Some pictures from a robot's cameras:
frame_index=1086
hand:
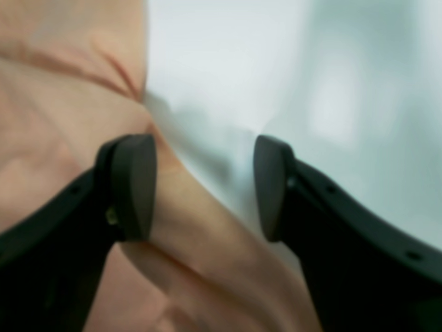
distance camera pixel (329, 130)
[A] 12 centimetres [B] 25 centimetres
[A]
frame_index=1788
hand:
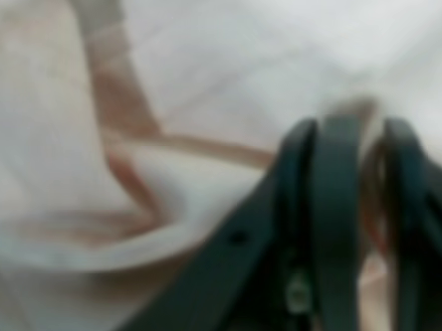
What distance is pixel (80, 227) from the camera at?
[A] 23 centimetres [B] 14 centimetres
[B]
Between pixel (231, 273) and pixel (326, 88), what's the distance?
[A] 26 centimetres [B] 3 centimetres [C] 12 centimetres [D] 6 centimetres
[D]
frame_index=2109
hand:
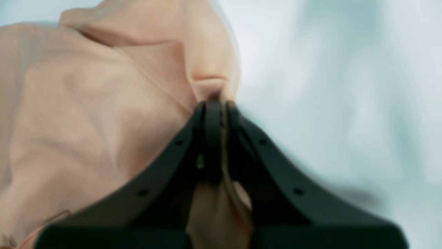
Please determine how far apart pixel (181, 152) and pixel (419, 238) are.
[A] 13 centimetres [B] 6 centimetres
[A]
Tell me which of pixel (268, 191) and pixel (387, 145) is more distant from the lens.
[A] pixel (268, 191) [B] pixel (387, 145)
[B]
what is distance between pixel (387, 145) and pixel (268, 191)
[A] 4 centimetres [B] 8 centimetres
[B]
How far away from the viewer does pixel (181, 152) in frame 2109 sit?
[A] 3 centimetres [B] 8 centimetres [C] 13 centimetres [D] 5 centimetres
[B]
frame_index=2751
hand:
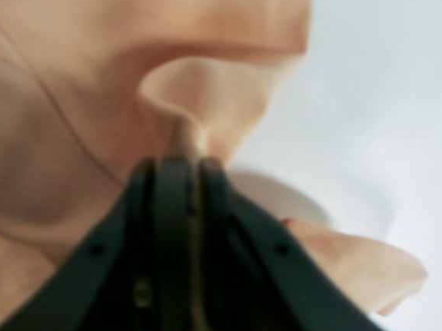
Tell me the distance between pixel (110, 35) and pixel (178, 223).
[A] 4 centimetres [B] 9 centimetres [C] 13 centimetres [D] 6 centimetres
[B]
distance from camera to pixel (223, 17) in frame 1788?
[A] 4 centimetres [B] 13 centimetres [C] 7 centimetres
[B]
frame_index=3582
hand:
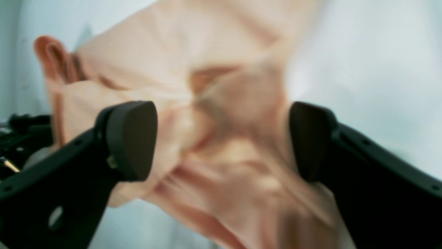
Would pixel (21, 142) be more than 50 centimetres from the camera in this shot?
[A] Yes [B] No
[B]
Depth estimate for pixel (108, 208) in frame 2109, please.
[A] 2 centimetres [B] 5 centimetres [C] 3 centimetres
[B]
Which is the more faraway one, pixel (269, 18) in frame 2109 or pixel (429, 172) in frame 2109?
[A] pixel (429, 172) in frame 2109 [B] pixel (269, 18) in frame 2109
[B]
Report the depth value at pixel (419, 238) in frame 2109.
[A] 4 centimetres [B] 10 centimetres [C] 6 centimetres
[B]
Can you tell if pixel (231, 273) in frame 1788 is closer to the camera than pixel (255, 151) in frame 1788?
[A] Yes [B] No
[A]
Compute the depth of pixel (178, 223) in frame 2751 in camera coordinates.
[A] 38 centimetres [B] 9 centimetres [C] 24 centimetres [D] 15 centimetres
[B]
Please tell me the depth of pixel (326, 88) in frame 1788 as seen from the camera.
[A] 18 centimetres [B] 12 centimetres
[B]
